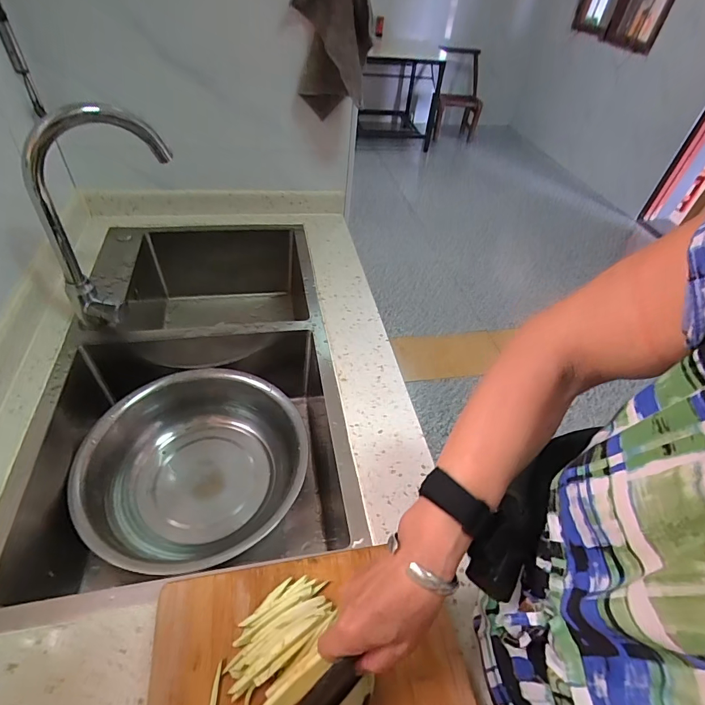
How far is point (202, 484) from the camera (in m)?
0.62
